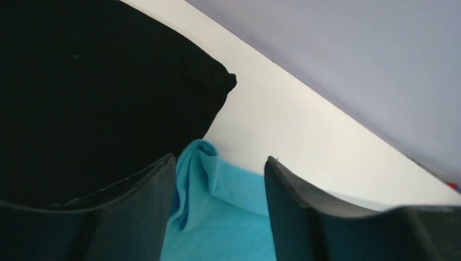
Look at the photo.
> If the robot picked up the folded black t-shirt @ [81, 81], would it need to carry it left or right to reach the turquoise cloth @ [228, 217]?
right
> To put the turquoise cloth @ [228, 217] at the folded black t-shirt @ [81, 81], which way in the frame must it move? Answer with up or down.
up
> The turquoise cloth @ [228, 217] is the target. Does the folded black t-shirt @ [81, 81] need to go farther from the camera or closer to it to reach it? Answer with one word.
farther
